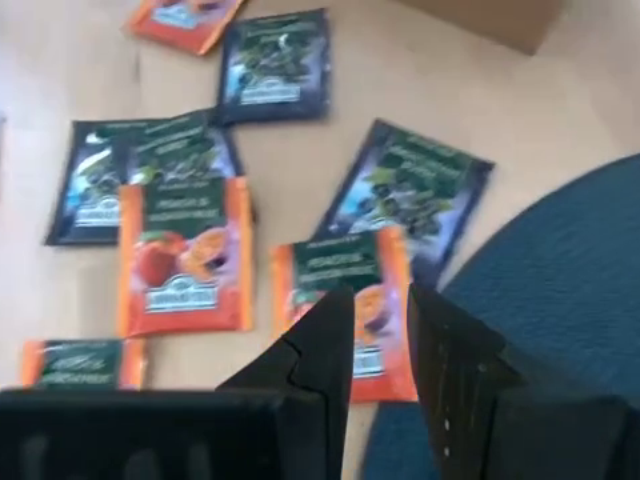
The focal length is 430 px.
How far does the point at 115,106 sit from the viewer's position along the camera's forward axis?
0.27 m

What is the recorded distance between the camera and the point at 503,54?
9.25 inches

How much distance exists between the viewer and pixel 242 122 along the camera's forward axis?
24.5cm

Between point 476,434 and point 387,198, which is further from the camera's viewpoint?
point 387,198

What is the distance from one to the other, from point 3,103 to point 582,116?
0.34 meters

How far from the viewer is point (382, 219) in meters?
0.21

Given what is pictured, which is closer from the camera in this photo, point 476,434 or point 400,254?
point 476,434

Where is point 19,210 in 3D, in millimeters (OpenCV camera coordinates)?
(-169, -17, 251)

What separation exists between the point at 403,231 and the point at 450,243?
23mm

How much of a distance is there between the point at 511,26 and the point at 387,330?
0.559 ft

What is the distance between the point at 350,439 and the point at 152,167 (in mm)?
171

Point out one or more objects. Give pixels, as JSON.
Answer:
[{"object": "red-orange sachet", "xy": [343, 286]}]

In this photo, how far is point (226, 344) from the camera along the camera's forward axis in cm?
20.6

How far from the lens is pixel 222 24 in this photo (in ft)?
0.89

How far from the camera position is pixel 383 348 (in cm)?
18.7

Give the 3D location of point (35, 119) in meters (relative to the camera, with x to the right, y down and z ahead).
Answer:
(-0.174, -0.074, 0.272)

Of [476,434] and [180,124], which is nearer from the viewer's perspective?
[476,434]

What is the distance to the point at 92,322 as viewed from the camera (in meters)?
0.22
